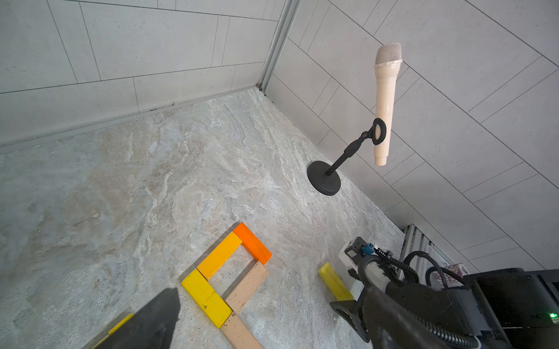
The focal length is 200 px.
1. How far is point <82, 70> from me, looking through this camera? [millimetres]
347 mm
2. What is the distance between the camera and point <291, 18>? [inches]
23.8 in
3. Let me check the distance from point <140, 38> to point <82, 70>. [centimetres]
11.6 cm
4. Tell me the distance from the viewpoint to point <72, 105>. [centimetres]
37.1 cm
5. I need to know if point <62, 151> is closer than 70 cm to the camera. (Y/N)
Y
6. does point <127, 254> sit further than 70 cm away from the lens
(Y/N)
N
